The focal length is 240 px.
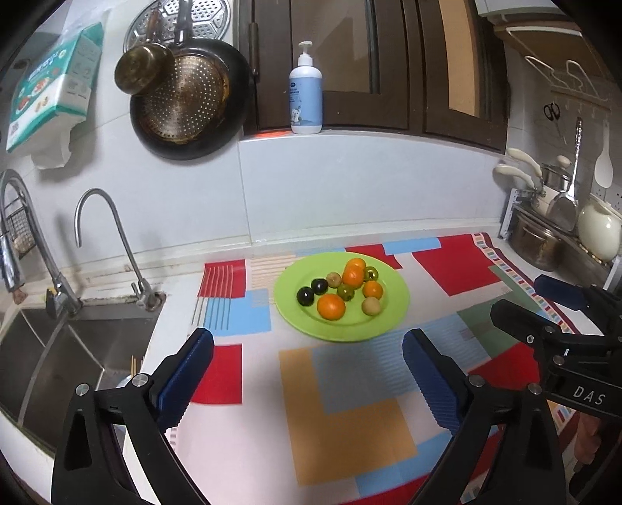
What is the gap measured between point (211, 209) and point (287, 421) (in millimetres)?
377

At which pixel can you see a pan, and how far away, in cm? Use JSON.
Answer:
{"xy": [186, 104], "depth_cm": 27.2}

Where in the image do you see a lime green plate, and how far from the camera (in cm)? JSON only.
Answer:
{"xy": [393, 310], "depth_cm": 33.8}

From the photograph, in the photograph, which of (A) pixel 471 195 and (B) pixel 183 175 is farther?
(A) pixel 471 195

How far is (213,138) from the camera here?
1.069ft

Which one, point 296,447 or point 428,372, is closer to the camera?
point 428,372

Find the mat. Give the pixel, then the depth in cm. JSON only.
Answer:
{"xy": [350, 427], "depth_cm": 21.0}

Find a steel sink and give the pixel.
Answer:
[58, 342]

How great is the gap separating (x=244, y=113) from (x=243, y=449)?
0.463 metres

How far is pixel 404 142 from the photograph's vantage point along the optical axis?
403mm

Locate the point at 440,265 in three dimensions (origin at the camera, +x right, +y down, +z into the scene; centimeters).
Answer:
(28.1, 0.3, 45.5)

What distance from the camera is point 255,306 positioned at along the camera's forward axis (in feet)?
1.240

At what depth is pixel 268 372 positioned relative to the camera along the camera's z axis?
0.275m

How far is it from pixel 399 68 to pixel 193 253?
604 mm

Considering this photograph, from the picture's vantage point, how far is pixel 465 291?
381 millimetres

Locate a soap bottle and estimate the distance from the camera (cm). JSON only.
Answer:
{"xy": [306, 93], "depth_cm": 33.5}

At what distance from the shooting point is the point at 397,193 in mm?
465

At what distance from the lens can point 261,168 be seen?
1.296ft

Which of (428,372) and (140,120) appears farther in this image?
(140,120)

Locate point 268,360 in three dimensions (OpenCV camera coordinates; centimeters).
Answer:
(-5.3, 12.6, 29.0)

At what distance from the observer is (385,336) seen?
0.316 meters

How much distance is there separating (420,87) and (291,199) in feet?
1.341
